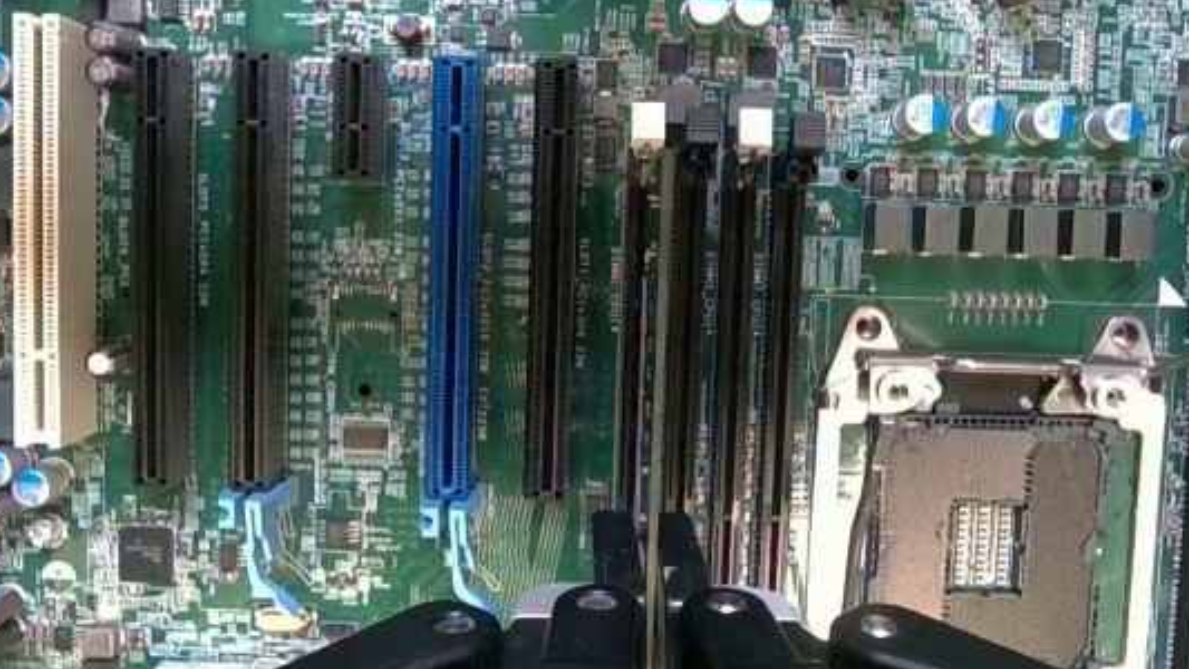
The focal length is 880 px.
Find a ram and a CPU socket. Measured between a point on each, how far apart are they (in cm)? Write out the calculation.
Ram: pixel (648, 415), depth ≈ 18.7 cm
CPU socket: pixel (991, 527), depth ≈ 19.0 cm
Difference in the image plane ≈ 7.9 cm
Depth difference = 19.0 - 18.7 = 0.3 cm
Straight-line distance = sqrt(difference in the image plane^2 + depth difference^2) = sqrt(7.9^2 + 0.3^2) = 7.9 cm
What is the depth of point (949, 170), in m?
0.187
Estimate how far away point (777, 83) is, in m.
0.186
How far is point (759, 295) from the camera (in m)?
0.186
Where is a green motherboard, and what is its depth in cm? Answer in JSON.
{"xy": [311, 594], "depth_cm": 19.2}
